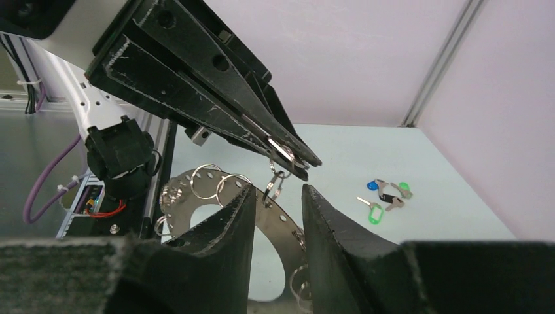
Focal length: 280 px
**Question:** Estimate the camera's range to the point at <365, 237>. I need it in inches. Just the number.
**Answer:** 3.1

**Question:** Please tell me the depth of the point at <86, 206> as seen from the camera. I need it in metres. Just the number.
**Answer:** 0.464

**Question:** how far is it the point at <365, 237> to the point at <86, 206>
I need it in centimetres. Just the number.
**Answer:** 52.1

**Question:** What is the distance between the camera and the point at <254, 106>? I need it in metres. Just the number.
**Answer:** 0.159

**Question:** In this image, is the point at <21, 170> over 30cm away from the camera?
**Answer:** Yes.

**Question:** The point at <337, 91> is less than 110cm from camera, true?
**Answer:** Yes.

